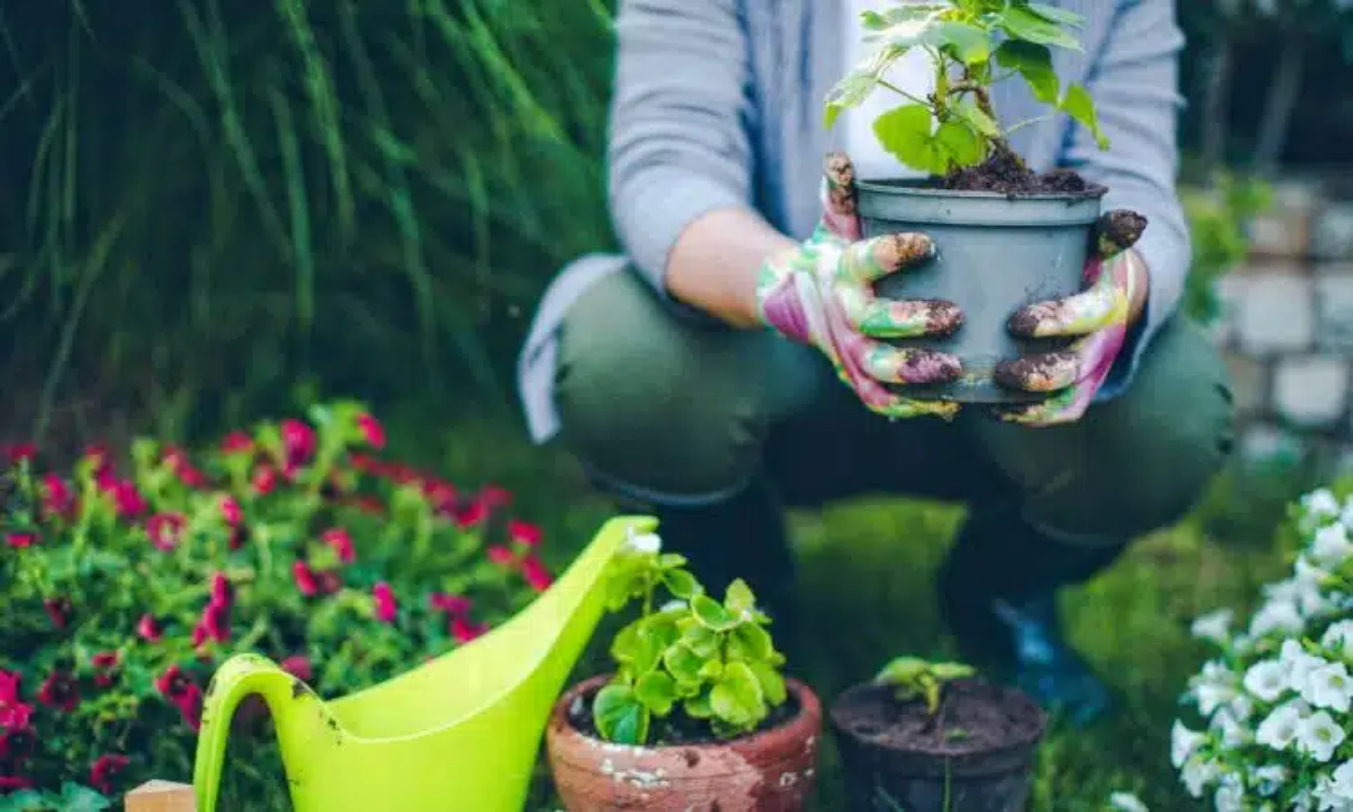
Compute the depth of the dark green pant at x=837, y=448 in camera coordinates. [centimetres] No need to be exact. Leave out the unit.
181

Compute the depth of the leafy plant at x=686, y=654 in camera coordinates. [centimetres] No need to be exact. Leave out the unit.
146

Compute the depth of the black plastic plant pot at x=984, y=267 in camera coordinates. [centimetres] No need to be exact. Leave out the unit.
139

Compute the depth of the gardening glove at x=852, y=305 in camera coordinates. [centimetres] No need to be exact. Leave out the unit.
142

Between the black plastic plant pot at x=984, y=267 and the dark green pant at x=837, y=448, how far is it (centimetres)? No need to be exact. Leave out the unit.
44

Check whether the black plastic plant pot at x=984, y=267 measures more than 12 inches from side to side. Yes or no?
no

